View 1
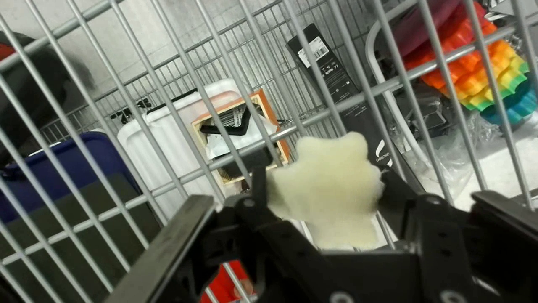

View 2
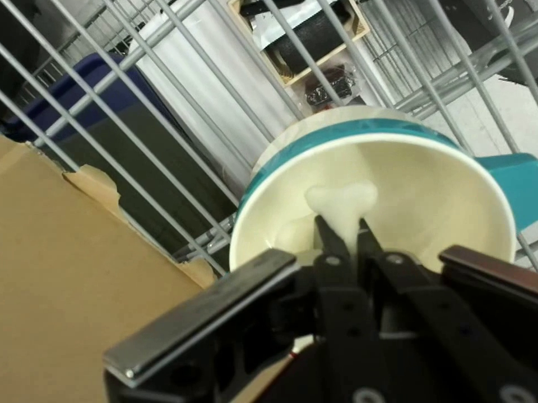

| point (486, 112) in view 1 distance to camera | 56.4cm |
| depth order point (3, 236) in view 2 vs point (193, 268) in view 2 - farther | Point (193, 268) in view 2 |
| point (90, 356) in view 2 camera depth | 20.6cm |
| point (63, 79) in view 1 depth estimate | 79.8cm |
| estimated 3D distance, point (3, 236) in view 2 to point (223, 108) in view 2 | 47.1cm |
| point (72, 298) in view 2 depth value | 21.2cm |
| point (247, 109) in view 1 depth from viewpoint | 54.6cm |
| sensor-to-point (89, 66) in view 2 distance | 60.7cm |
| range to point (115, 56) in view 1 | 85.8cm |
